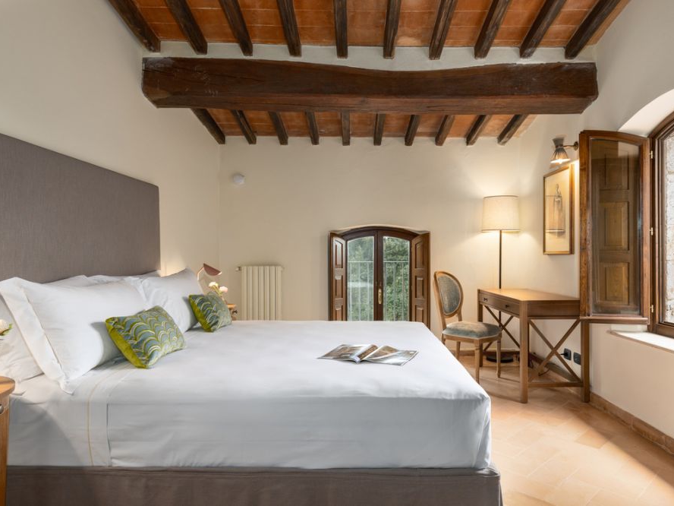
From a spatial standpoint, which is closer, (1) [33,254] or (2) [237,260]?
(1) [33,254]

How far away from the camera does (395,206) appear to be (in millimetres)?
5220

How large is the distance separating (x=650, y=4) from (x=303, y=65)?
8.05 feet

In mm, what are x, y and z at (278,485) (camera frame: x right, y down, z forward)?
(-231, 917, 1694)

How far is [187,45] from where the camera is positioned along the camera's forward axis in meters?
3.49

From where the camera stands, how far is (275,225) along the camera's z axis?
5.26m

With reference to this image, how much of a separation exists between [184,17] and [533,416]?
3.91m

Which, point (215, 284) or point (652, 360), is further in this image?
point (215, 284)

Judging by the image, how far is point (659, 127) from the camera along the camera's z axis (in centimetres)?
299

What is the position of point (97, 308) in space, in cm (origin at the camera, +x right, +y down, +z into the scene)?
(-115, 27, 210)

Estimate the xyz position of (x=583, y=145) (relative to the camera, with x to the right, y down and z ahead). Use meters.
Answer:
(1.88, -0.82, 3.18)

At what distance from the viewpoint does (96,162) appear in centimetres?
284

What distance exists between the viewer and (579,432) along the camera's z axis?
2.89 m

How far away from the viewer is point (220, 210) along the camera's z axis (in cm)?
527

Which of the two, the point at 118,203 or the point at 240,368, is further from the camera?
the point at 118,203

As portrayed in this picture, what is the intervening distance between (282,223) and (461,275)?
2.28m

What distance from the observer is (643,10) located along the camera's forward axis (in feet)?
9.25

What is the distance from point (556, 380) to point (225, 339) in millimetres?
3242

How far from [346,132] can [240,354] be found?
3.24m

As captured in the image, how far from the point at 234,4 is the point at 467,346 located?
4.27m

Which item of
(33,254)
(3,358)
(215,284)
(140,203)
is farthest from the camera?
(215,284)

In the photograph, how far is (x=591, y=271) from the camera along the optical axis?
10.5ft

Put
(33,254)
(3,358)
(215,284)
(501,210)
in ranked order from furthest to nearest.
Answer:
(501,210) → (215,284) → (33,254) → (3,358)
